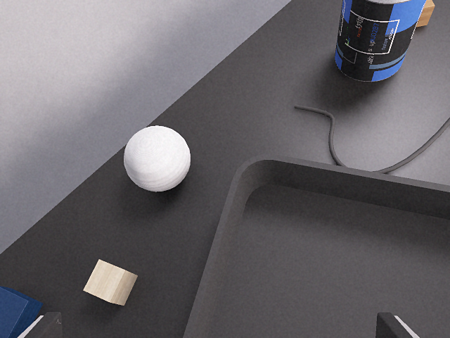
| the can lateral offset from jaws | 0.147 m right. |
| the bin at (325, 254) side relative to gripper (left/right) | Right. |
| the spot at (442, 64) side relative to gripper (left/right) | Right. |
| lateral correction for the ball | Left. |
